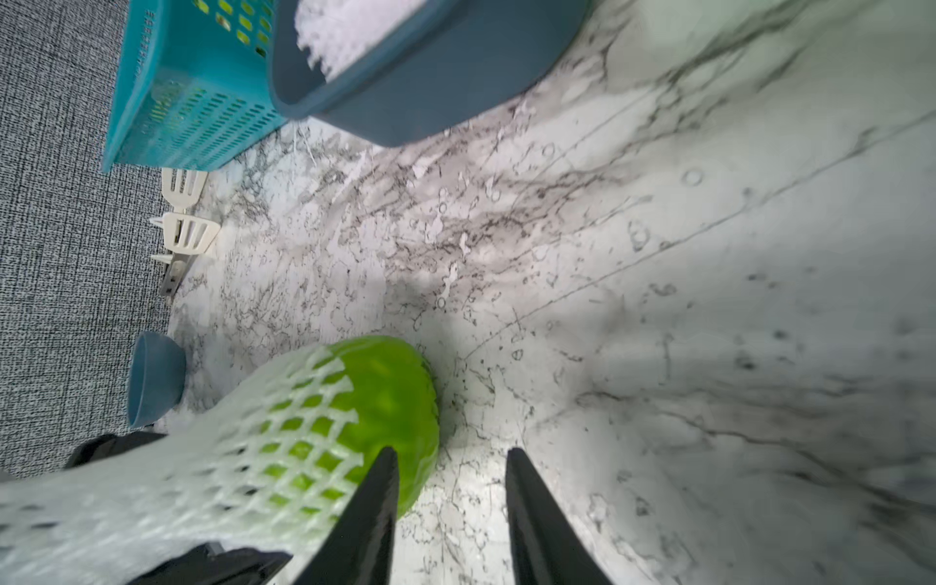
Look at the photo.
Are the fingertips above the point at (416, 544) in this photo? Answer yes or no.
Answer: yes
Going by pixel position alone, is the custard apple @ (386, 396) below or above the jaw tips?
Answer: above
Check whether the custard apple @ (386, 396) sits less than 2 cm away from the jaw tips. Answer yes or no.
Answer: no
